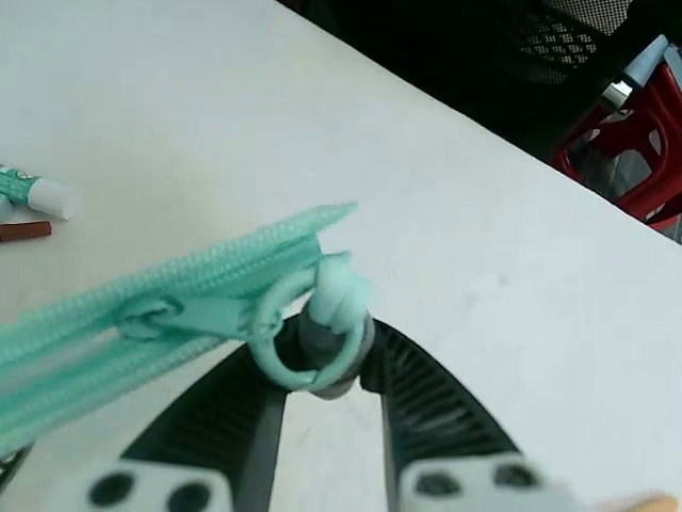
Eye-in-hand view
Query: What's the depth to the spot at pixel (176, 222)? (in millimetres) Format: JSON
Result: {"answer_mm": 318}
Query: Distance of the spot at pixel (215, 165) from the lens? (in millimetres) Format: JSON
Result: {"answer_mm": 339}
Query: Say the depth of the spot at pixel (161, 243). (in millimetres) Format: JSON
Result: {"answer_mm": 310}
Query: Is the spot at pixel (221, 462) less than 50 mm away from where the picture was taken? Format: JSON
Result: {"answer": false}
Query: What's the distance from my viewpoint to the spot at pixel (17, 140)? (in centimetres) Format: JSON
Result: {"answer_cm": 31.1}
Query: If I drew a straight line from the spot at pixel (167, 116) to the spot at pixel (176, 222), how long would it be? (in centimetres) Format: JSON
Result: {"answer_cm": 8.2}
